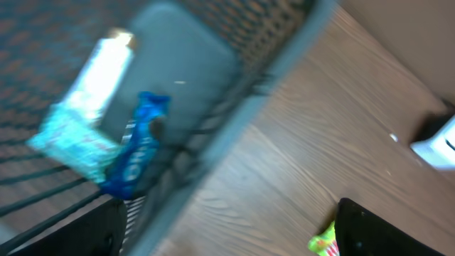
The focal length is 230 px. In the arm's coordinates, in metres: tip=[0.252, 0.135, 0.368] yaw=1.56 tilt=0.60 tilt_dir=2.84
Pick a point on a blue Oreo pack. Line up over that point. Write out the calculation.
Blue Oreo pack: at (139, 148)
Going straight down, the gripper lands at: (203, 182)
Gap right in the image ≈ -0.091 m
Gap up in the image ≈ 0.032 m
Image right, in the arm's axes = (cos(yaw), sin(yaw)) = (cos(1.56), sin(1.56)) = (0.011, 1.000)
Image up, in the arm's axes = (-sin(yaw), cos(yaw)) = (-1.000, 0.011)
Move = gap right · image right + gap up · image up = -0.091 · (0.011, 1.000) + 0.032 · (-1.000, 0.011) = (-0.033, -0.091) m
Target = tip + move = (0.252, 0.135) + (-0.033, -0.091) = (0.219, 0.044) m
Length of the move = √((-0.033)² + (-0.091)²) = 0.097 m
Lined up to begin with (within 0.02 m)? 0.097 ≥ 0.02, so no
